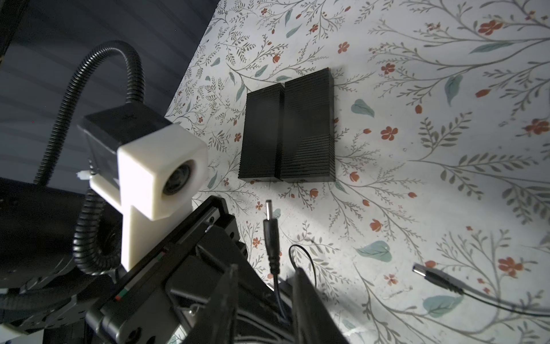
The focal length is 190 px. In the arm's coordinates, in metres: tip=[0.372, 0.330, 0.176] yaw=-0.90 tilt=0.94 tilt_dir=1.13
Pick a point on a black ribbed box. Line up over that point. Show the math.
Black ribbed box: at (260, 153)
Going straight down, the gripper lands at: (336, 256)
Gap right in the image ≈ -0.085 m
Gap up in the image ≈ 0.131 m
Image right, in the arm's axes = (cos(yaw), sin(yaw)) = (cos(-0.90), sin(-0.90)) = (0.622, -0.783)
Image up, in the arm's axes = (-sin(yaw), cos(yaw)) = (0.783, 0.622)
Move = gap right * image right + gap up * image up = -0.085 * (0.622, -0.783) + 0.131 * (0.783, 0.622) = (0.050, 0.148) m
New position = tip + move = (0.372, 0.330) + (0.050, 0.148) = (0.422, 0.478) m
Distance to move = sqrt(0.050^2 + 0.148^2) = 0.156 m
Already lined up (within 0.02 m)? 0.156 >= 0.02, so no
